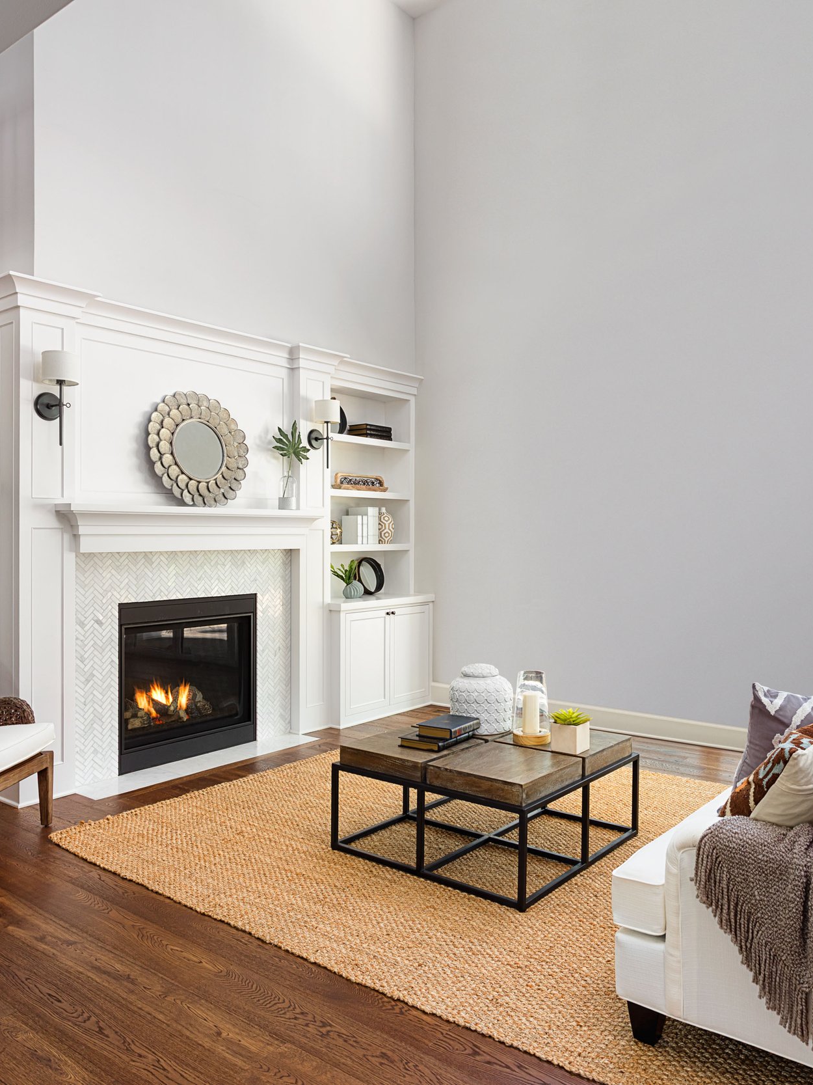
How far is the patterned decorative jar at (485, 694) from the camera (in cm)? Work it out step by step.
Edge pixels: (481, 662), (481, 734)
Actual size ~ 29.3 cm
Apparent size = 734 - 662 = 72 px
Focal length ~ 850 px
Depth = focal length * actual size / apparent size = 850 * 29.3 / 72 = 345.9 cm
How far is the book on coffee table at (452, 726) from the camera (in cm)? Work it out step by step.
Edge pixels: (418, 734), (479, 718)
Actual size ~ 24.5 cm
Apparent size = sqrt((479 - 418)**2 + (734 - 718)**2) = 63 px
Depth = focal length * actual size / apparent size = 850 * 24.5 / 63 = 330.6 cm
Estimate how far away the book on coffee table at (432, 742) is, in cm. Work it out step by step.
Edge pixels: (399, 740), (473, 737)
Actual size ~ 28.1 cm
Apparent size = sqrt((473 - 399)**2 + (740 - 737)**2) = 74 px
Depth = focal length * actual size / apparent size = 850 * 28.1 / 74 = 322.8 cm
